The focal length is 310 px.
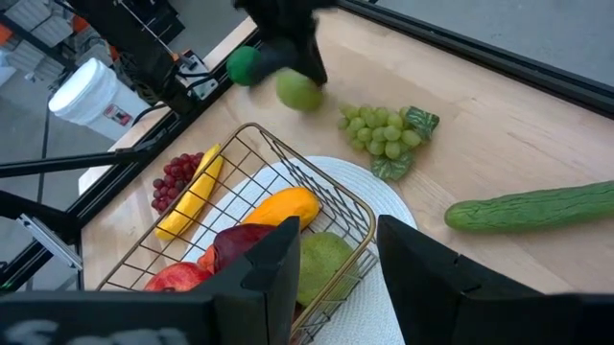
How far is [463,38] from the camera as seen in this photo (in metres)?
0.407

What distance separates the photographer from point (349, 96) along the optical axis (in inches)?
19.14

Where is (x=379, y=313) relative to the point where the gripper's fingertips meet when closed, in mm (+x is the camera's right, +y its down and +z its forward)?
(63, 125, 209)

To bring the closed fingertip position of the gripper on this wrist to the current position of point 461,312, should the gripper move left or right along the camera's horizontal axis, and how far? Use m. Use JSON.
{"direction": "right", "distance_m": 0.018}

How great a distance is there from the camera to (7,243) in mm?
2545

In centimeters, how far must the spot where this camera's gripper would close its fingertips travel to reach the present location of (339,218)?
28.7

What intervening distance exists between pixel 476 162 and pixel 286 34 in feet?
0.850

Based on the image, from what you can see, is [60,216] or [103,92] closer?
[60,216]

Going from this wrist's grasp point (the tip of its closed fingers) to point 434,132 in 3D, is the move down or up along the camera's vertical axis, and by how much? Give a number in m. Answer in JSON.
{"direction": "up", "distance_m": 0.071}

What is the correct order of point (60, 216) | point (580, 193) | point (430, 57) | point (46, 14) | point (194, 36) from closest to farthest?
point (580, 193), point (430, 57), point (60, 216), point (46, 14), point (194, 36)

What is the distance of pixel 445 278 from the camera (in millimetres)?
63

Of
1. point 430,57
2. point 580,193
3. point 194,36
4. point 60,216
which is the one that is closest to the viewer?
point 580,193

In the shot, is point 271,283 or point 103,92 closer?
point 271,283

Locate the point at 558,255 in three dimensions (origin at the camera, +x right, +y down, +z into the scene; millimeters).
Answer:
(223, 72, 274)

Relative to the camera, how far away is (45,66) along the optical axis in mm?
2078

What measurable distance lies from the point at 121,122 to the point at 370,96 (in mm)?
2199

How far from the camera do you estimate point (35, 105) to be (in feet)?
13.352

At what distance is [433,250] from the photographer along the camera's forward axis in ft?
0.249

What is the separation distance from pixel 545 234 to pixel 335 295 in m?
0.204

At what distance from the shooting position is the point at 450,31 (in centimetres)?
42.6

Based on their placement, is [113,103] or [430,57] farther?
[113,103]

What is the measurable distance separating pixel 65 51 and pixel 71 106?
496mm

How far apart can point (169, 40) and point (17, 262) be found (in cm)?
301.6

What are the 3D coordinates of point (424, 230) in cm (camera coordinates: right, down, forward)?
(12.7, 6.2, 33.9)

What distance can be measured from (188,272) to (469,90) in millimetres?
393

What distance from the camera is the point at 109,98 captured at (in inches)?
79.40

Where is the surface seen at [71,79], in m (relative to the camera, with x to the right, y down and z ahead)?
(-1.561, -0.630, 2.026)
